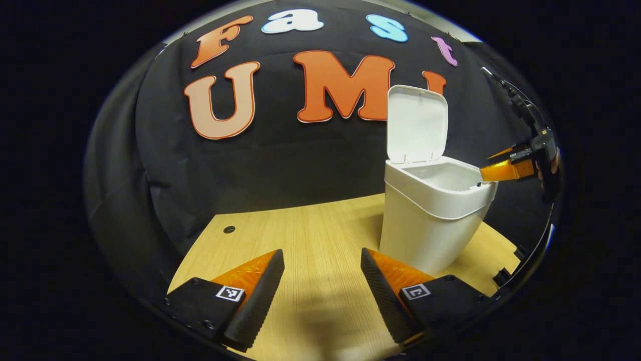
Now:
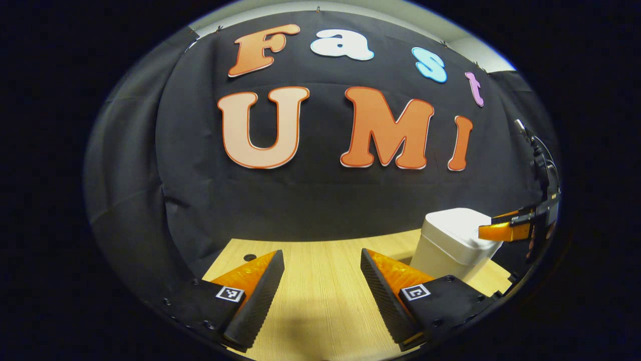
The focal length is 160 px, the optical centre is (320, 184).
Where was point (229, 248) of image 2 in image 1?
[212, 224]
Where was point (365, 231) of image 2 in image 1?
[344, 192]
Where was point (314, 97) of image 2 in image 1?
[265, 67]
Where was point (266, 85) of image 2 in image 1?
[223, 68]
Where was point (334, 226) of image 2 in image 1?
[307, 188]
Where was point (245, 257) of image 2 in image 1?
[225, 230]
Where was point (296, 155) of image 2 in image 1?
[255, 119]
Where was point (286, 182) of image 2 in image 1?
[250, 148]
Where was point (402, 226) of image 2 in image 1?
[382, 185]
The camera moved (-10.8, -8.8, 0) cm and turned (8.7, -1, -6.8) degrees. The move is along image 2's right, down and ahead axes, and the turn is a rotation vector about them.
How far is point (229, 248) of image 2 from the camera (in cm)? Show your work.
In image 1: (212, 224)
Lens distortion: too large to triangulate
Depth by eye ≈ 59.1 cm
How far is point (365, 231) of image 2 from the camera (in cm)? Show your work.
In image 1: (344, 192)
Lens distortion: too large to triangulate
Depth by eye ≈ 66.5 cm
